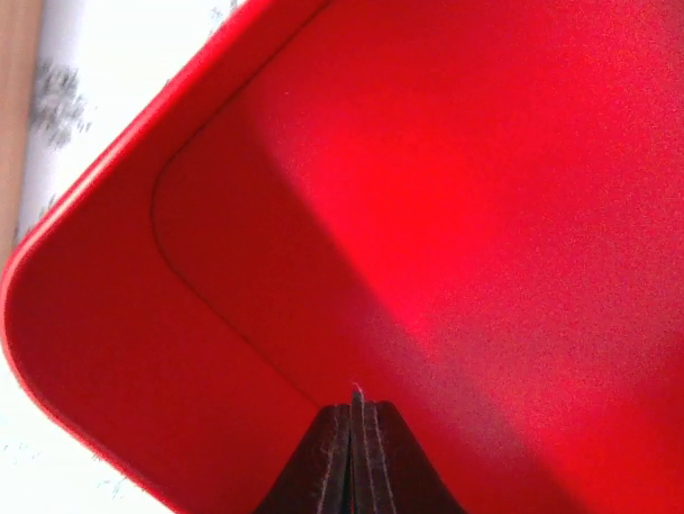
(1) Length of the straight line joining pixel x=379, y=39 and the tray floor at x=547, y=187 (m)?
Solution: 0.051 m
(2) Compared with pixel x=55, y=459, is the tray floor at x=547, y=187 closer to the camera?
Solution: yes
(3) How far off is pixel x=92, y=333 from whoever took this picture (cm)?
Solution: 8.7 cm
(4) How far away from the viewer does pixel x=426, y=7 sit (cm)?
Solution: 9.9 cm
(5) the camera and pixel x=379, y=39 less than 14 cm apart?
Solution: yes
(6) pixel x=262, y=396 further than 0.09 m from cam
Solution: yes
